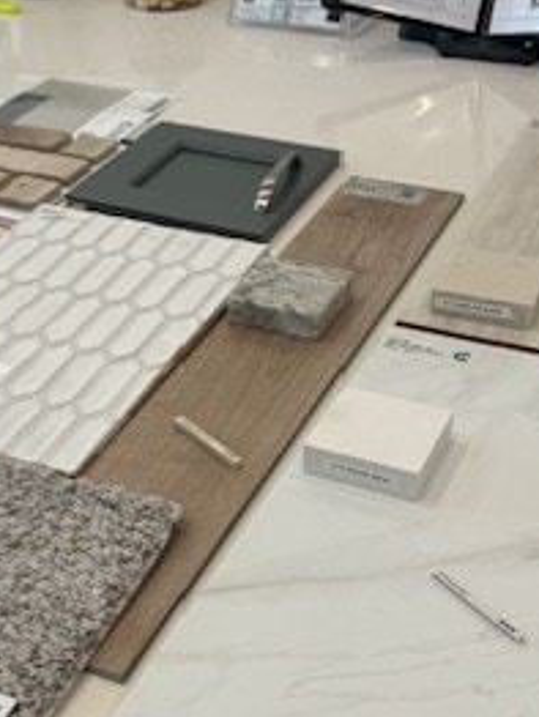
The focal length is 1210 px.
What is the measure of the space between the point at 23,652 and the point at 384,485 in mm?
290

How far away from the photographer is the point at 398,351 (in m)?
1.05

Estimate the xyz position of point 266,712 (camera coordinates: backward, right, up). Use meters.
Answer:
(-0.70, 0.00, -0.21)

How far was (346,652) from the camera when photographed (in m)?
0.74

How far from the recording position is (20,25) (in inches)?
73.4

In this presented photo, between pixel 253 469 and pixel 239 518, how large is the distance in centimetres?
5

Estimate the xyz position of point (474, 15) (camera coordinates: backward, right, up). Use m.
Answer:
(-1.67, 0.27, 0.46)

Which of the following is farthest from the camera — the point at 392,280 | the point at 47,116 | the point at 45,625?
the point at 47,116

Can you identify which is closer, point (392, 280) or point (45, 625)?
point (45, 625)

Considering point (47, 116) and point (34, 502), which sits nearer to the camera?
point (34, 502)

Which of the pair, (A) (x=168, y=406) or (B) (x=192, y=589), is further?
(A) (x=168, y=406)

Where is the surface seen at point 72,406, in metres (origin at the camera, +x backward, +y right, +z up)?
(-0.97, -0.16, -0.04)

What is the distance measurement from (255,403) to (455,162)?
0.55 metres

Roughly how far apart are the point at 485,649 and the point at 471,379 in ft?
1.01

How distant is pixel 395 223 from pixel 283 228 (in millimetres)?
114

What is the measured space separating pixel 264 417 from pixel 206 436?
0.06 metres

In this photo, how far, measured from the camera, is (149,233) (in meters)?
1.22

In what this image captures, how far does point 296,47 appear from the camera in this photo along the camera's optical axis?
5.77 ft

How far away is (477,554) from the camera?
0.82 meters

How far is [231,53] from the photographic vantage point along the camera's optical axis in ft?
5.70

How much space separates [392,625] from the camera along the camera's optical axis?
2.51ft

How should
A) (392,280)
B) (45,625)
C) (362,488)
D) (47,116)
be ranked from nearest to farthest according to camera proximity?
(45,625) < (362,488) < (392,280) < (47,116)

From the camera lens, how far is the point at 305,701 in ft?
2.33
